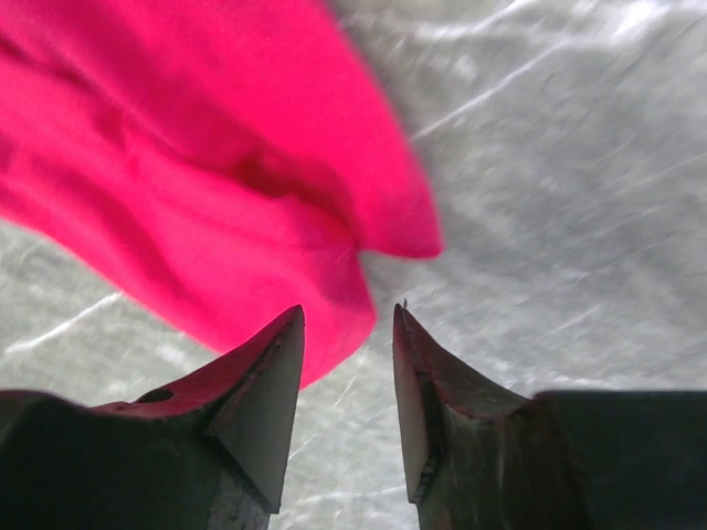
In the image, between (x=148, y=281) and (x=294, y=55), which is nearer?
(x=294, y=55)

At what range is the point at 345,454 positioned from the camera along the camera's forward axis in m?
0.296

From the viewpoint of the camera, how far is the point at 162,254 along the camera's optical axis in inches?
7.41

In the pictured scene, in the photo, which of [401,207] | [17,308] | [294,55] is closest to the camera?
[294,55]

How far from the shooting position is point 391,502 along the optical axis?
330 mm

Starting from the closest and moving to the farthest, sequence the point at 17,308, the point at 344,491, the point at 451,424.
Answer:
the point at 451,424 < the point at 17,308 < the point at 344,491

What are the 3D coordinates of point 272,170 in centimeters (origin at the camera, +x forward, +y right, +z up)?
(16.9, -3.5, 3.6)

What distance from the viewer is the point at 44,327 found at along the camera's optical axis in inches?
9.65

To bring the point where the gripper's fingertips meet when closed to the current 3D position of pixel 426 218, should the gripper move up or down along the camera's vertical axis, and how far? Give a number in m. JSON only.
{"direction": "up", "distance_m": 0.037}

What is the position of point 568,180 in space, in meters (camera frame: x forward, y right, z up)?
(0.174, 0.083, 0.033)

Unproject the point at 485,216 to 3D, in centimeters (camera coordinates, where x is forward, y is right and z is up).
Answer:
(18.6, 5.3, 2.0)

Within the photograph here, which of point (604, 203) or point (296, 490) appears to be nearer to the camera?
point (604, 203)

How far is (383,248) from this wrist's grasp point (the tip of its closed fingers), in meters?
0.048

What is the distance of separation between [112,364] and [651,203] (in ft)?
0.969

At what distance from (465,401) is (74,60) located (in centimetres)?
15.7

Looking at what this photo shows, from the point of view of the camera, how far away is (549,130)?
16.4cm

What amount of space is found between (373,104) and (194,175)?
0.071m

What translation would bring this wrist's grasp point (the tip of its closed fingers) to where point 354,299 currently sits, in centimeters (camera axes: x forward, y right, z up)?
(4.2, 0.2, 0.2)

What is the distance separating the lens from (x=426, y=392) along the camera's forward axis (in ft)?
0.255

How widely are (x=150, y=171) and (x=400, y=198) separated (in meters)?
0.096

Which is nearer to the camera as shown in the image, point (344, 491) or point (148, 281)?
point (148, 281)

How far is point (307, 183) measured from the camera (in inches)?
6.77

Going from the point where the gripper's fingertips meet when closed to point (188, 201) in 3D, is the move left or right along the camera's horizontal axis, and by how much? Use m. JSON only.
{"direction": "left", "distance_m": 0.061}

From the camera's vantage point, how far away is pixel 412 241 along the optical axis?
0.186 m

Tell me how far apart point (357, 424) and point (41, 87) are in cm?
23.4

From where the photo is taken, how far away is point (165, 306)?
19.7 centimetres

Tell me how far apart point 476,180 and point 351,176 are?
52 millimetres
